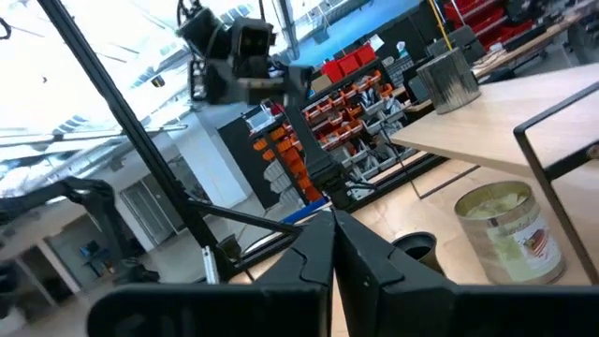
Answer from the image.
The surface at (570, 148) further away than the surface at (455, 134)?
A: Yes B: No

B

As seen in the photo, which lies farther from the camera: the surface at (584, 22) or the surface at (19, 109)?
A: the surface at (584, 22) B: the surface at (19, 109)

B

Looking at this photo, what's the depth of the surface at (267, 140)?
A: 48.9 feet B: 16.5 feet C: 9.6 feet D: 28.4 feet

C

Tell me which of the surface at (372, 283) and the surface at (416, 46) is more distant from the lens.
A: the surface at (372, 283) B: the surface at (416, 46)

B

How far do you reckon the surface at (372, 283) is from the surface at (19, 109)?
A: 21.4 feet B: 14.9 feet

B

